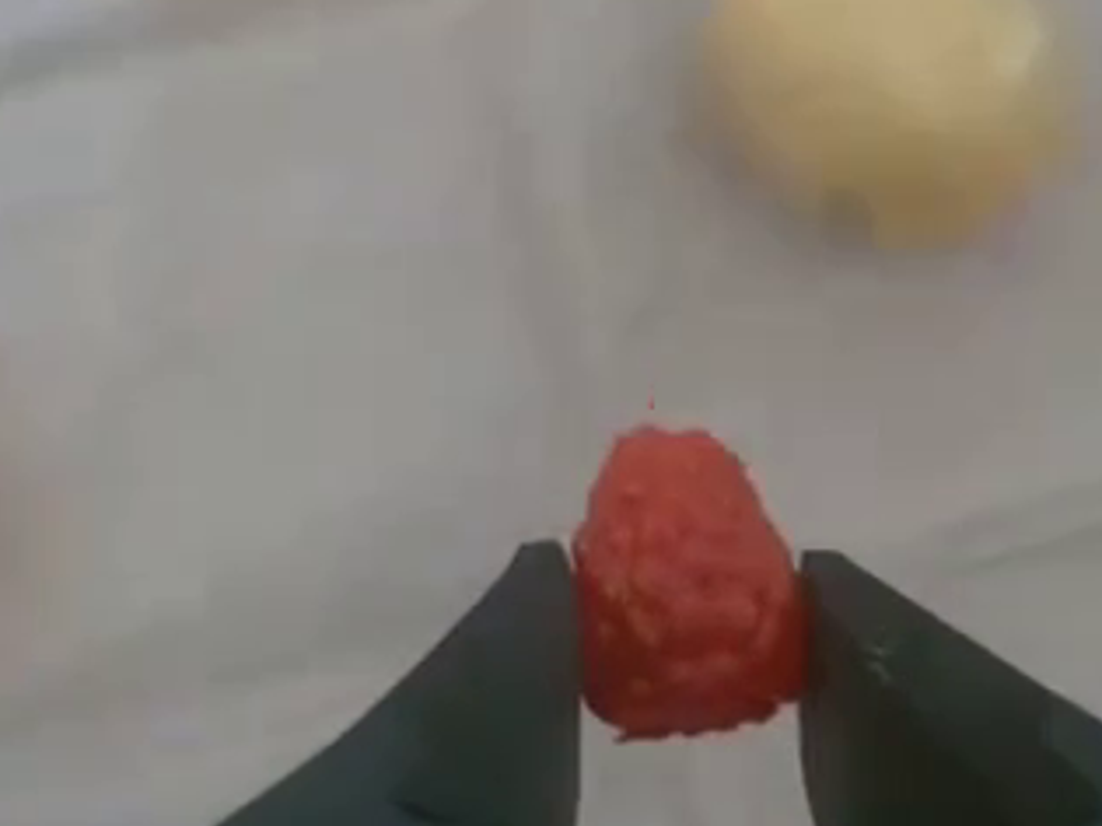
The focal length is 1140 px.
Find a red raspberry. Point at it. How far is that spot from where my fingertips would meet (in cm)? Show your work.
Where the fingertips would meet: pixel (705, 610), depth: about 10.9 cm
Red raspberry: pixel (687, 586), depth: about 9.7 cm
Forward = object depth - fingertip depth = 9.7 - 10.9 = -1.2 cm
Right of the fingertips: about -0.3 cm
Down from the fingertips: about -0.4 cm
Distance = sqrt(forward^2 + right^2 + down^2) = sqrt((-1.2)^2 + (-0.3)^2 + (-0.4)^2) = 1.3 cm
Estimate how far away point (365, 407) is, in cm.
18.5
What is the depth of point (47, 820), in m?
0.174
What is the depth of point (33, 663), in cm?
17.8
